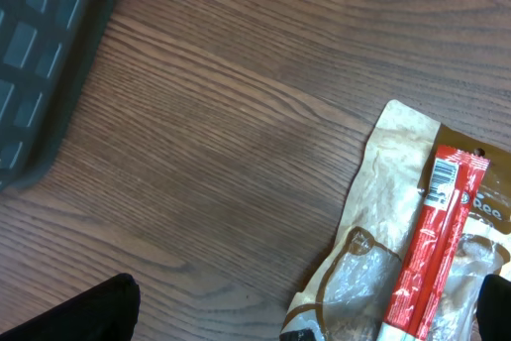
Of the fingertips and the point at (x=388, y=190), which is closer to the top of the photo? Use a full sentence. The point at (x=388, y=190) is closer to the top edge than the fingertips.
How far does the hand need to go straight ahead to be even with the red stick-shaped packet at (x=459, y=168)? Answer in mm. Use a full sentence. For the fingertips to be even with the red stick-shaped packet at (x=459, y=168), the arm must advance 123mm.
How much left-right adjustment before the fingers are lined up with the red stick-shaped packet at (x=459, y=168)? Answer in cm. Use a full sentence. With respect to the gripper tips, the lateral displacement of the red stick-shaped packet at (x=459, y=168) is 10.3cm to the right.
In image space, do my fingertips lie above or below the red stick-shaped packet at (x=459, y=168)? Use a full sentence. In the image, the fingertips are below the red stick-shaped packet at (x=459, y=168).
